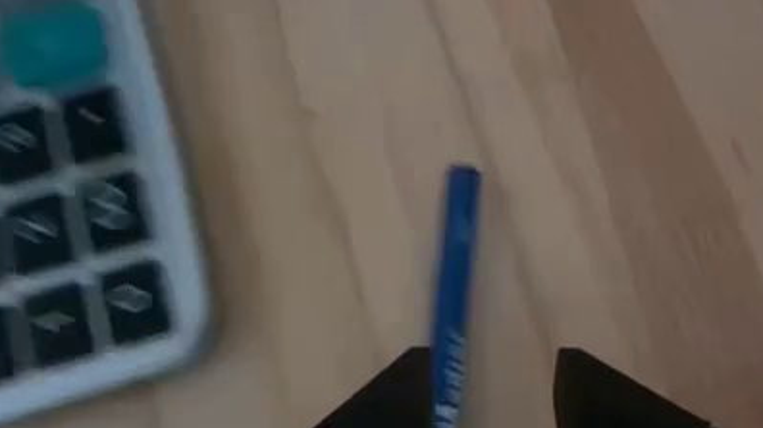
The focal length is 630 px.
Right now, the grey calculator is 0.110 m from the gripper tips.
